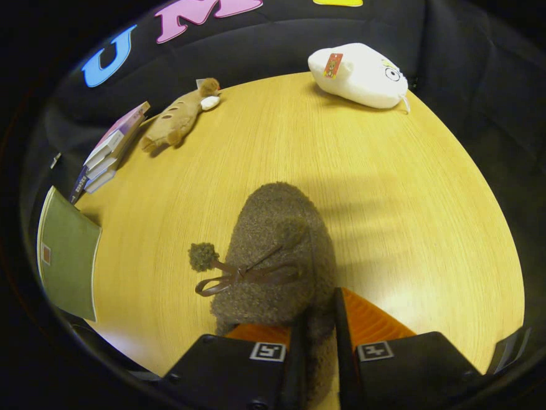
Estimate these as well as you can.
Ranking the surface at [250, 257] and the surface at [159, 129] by distance from the camera, which comes out farther?
Between the surface at [250, 257] and the surface at [159, 129], the greater distance from the camera belongs to the surface at [159, 129].
is the surface at [159, 249] behind the single brown fuzzy shoe at [277, 258] depth-wise
Answer yes or no.
yes
What distance separates the surface at [369, 329] from the camera? No need to be exact.
The z-distance from the camera to the surface at [369, 329] is 0.07 m.
For this image, is the camera closer to the surface at [170, 174] or not, when compared with the surface at [355, 131]? Answer yes or no.
no
From where this photo was taken, how far away is the surface at [263, 287]? No need to be exact.
In this image, the depth of the surface at [263, 287] is roughly 0.11 m.
